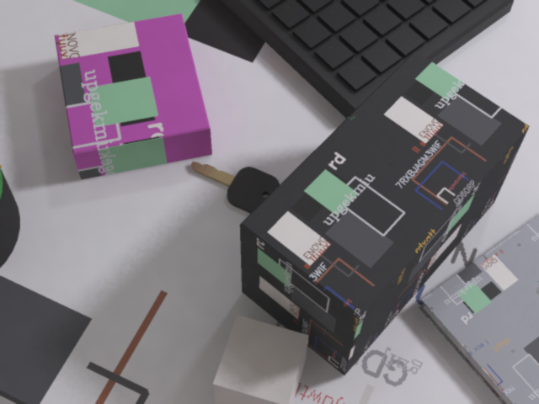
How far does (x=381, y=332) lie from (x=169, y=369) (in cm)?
10.6

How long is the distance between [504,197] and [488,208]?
1.6 cm

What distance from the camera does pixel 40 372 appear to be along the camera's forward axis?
1.474 ft

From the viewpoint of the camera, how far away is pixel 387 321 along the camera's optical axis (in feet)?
1.49

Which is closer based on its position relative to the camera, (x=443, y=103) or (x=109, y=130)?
(x=443, y=103)

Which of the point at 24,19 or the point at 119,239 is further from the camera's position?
the point at 24,19

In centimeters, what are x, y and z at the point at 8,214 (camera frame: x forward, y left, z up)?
(46.6, 13.1, -0.6)

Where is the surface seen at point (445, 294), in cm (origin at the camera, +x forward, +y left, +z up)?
(46.1, -8.7, -4.6)

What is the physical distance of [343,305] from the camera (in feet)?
1.27

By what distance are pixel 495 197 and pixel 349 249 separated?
12.5 cm

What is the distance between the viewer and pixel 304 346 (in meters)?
0.42

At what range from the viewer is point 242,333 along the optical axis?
42.4cm

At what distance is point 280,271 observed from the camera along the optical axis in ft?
1.35

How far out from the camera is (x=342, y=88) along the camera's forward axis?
1.698 ft

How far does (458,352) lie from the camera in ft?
1.50

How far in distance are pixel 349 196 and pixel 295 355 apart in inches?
3.00

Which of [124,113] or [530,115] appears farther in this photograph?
[530,115]
